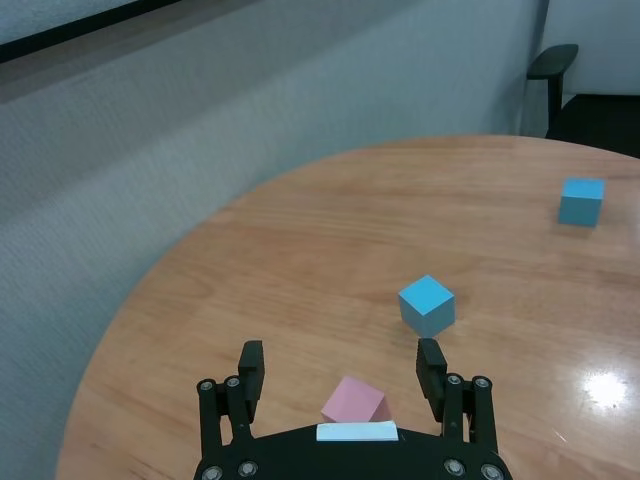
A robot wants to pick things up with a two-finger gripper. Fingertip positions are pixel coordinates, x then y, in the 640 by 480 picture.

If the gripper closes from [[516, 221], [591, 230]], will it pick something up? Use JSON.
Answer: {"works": false, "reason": "slips"}

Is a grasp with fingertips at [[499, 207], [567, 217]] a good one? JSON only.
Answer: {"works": false, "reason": "finger_hits_object"}

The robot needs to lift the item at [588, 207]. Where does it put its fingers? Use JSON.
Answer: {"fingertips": [[546, 205], [613, 212]]}

